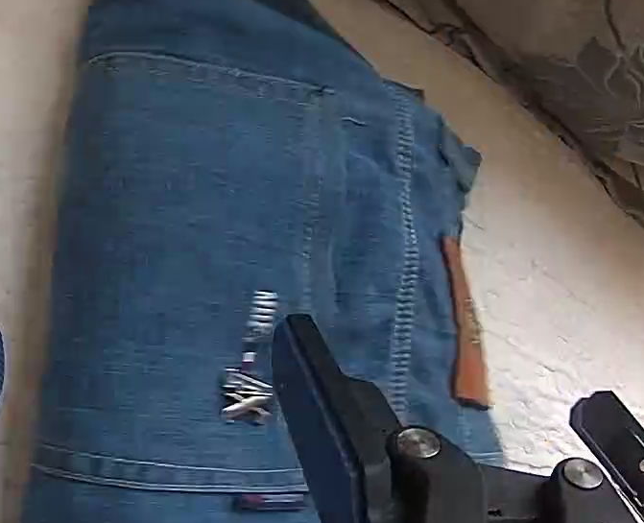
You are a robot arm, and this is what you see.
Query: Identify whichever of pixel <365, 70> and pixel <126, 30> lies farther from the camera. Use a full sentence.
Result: Of the pair pixel <365, 70> and pixel <126, 30>, the one farther out is pixel <365, 70>.
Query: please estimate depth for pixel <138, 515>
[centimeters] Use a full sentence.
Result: Seen from the camera, pixel <138, 515> lies at a depth of 15.5 centimetres.
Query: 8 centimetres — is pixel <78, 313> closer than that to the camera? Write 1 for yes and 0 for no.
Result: 0
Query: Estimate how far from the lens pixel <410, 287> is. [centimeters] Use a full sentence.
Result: Relative to the camera, pixel <410, 287> sits at a depth of 23.4 centimetres.
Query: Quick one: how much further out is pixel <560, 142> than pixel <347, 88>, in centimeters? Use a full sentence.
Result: Along the depth axis, pixel <560, 142> lies beyond pixel <347, 88> by 25.8 centimetres.
